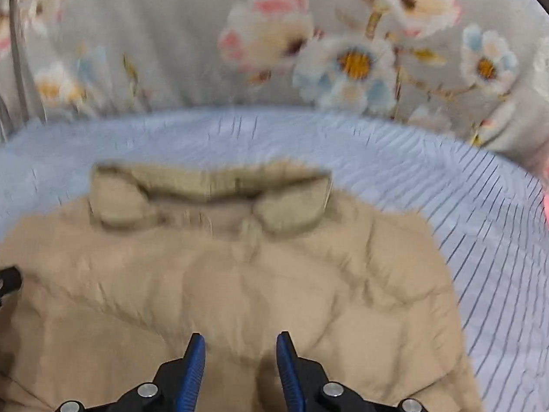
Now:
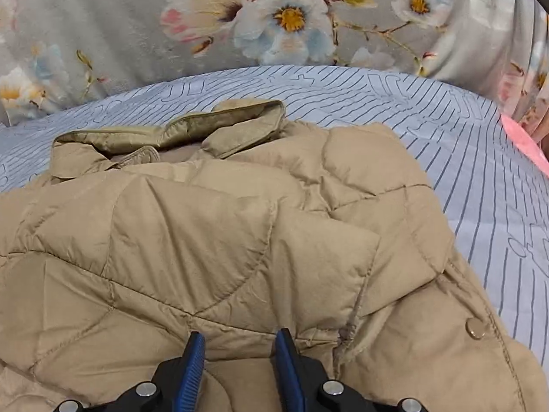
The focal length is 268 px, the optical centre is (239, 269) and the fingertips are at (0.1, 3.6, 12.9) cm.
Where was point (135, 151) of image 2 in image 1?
[182, 202]
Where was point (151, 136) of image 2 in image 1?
[197, 185]
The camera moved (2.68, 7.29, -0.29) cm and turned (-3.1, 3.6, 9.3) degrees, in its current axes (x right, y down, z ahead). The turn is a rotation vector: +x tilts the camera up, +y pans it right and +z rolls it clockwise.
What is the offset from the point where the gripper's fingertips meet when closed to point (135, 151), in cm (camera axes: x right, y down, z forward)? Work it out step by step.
Match in image 1: (182, 202)
Lens distortion: too large to triangulate
Estimated depth ≈ 25.5 cm
Right of the camera ≈ -11.3 cm
Down from the camera ≈ -12.9 cm
Offset = (right, down, depth) - fingertips = (-11.3, -12.9, 25.5) - (0.1, 3.6, 12.9) = (-11.4, -16.5, 12.6) cm
If I closed now, would that point be between the fingertips? no
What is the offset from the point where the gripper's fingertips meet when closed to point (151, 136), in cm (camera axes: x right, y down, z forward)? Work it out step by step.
Match in image 1: (197, 185)
Lens distortion: too large to triangulate
Estimated depth ≈ 26.6 cm
Right of the camera ≈ -10.0 cm
Down from the camera ≈ -15.1 cm
Offset = (right, down, depth) - fingertips = (-10.0, -15.1, 26.6) - (0.1, 3.6, 12.9) = (-10.1, -18.7, 13.7) cm
If I closed now, would that point be between the fingertips? no
